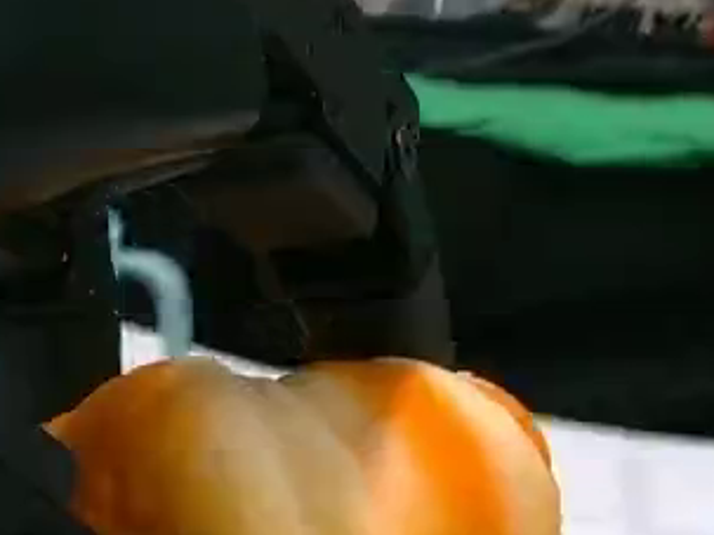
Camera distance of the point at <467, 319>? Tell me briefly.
Roughly 60.0 cm.

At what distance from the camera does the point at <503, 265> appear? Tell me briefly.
Looks like 60.2 cm.

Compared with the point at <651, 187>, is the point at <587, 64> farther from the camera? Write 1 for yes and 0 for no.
1

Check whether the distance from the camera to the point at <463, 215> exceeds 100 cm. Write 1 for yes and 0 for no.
0

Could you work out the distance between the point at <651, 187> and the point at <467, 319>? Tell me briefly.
About 13.8 cm, straight-line.

